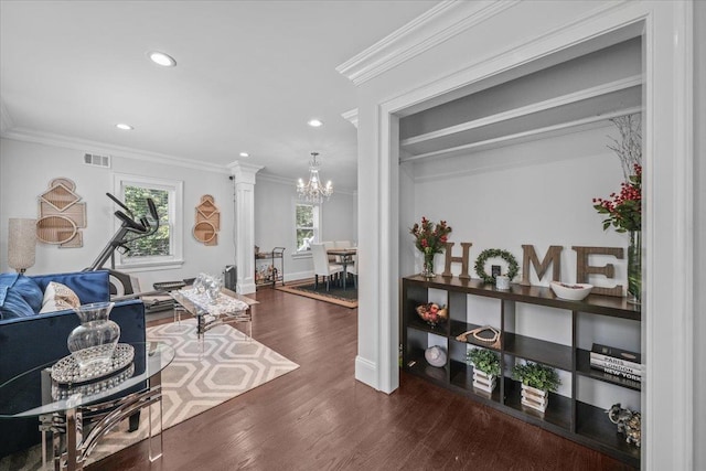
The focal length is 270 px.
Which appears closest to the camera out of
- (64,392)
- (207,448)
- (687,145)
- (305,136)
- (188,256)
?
(687,145)

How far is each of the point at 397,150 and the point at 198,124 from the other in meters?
2.68

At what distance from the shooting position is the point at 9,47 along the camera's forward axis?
1.93 m

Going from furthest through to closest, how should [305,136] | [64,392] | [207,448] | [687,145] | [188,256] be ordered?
[188,256]
[305,136]
[207,448]
[64,392]
[687,145]

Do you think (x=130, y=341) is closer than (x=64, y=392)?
No

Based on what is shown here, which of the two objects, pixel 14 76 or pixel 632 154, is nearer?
pixel 632 154

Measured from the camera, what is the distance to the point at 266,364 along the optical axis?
2.55 meters

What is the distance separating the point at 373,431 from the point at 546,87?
2.56 metres

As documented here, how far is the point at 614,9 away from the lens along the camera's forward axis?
1.19 m

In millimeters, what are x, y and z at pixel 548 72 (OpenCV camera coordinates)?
(1297, -1082, 1776)

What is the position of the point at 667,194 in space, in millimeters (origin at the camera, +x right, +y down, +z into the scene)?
(1254, -163, 1067)

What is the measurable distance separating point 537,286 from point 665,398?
3.15ft

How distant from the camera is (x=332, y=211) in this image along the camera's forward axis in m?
7.95

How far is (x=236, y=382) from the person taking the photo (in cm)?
226

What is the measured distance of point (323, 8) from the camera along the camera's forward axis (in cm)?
160

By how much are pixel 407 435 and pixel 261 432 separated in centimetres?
91

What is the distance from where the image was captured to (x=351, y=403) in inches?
77.7

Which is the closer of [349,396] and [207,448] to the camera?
[207,448]

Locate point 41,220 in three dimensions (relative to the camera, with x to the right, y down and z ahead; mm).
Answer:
(-4234, -210, 3643)

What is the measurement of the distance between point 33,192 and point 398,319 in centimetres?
505

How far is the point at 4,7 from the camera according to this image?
5.19ft

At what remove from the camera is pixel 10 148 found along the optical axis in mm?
3492

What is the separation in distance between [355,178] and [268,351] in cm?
482
